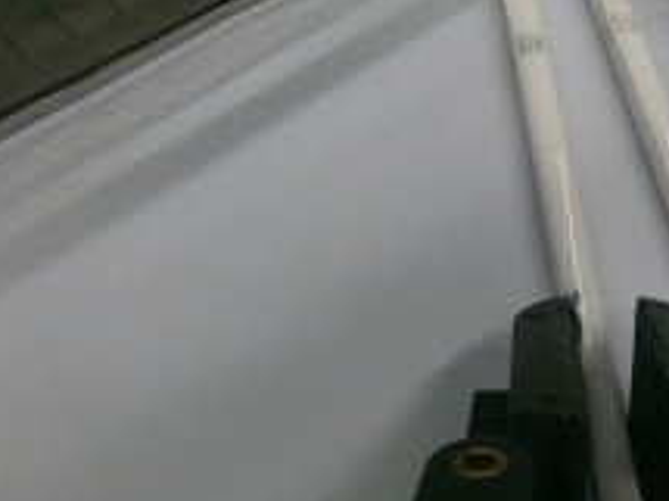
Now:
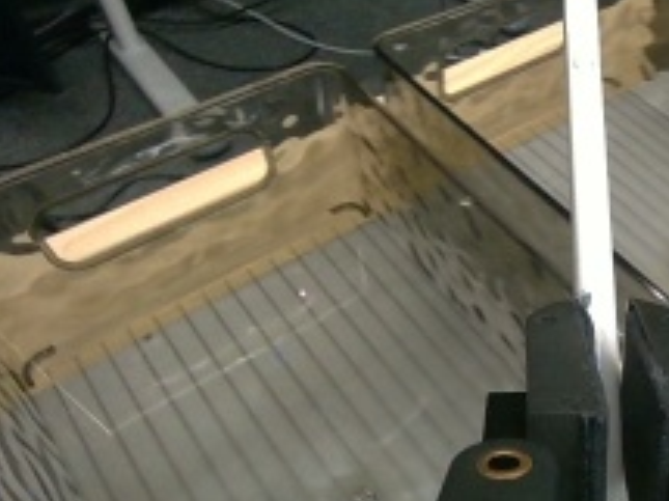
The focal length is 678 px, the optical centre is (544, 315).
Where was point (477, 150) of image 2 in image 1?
out of view
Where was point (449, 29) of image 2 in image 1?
out of view
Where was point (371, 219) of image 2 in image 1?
out of view
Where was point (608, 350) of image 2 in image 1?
moved
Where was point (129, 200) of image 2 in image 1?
out of view
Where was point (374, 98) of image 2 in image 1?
out of view
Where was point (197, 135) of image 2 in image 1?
out of view
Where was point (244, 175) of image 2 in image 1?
out of view
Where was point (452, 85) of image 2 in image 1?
out of view
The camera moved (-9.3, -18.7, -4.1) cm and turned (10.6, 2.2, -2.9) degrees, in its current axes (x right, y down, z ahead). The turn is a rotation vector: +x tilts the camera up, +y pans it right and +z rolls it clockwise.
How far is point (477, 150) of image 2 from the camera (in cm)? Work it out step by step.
Same point in image 1: out of view, so can't triangulate
Depth ≈ 23.7 cm
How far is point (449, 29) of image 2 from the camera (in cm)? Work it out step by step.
Same point in image 1: out of view, so can't triangulate
Depth ≈ 29.2 cm
